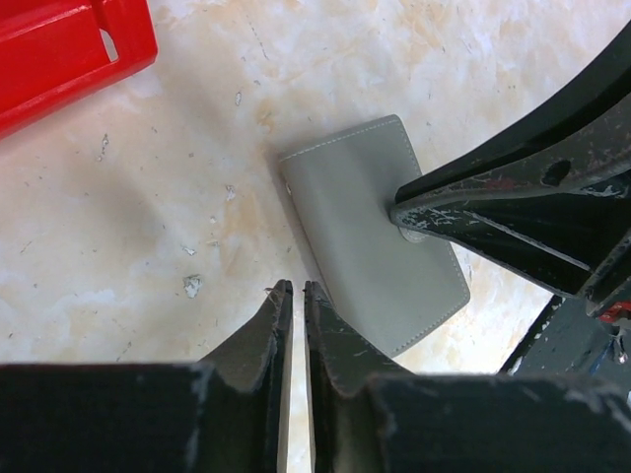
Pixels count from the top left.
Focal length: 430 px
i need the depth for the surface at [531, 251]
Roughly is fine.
175 millimetres
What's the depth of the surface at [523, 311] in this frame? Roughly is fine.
289 millimetres
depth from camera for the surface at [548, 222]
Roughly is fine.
158 millimetres
